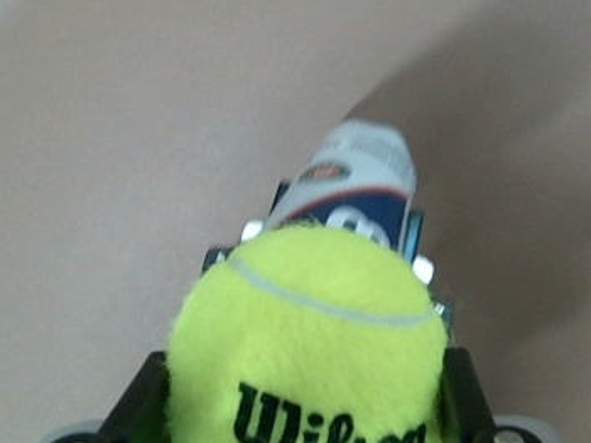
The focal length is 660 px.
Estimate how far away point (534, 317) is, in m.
0.47
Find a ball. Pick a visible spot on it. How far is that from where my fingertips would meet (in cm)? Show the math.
Where the fingertips would meet: at (308, 376), depth ≈ 16.4 cm
Ball: at (308, 339), depth ≈ 12.7 cm
Ahead = object depth - fingertip depth = 12.7 - 16.4 = -3.7 cm
Right of the fingertips ≈ 0.2 cm
Down from the fingertips ≈ -2.1 cm
Distance = sqrt(ahead^2 + right^2 + down^2) = sqrt((-3.7)^2 + 0.2^2 + (-2.1)^2) = 4.3 cm
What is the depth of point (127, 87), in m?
0.47
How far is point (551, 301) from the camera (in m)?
0.47
